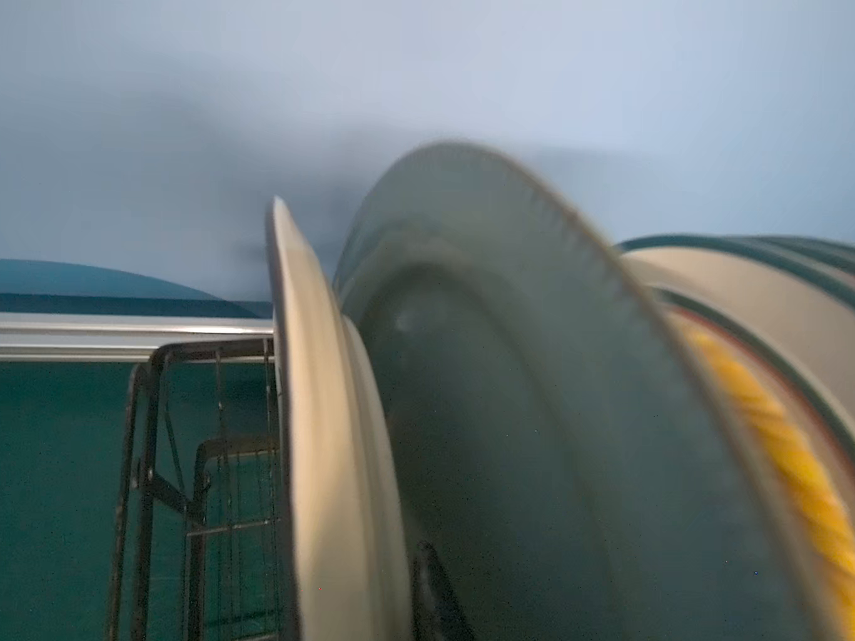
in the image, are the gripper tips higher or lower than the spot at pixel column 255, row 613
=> higher
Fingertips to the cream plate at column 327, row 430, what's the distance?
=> 39 mm
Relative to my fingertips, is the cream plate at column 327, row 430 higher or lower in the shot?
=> higher
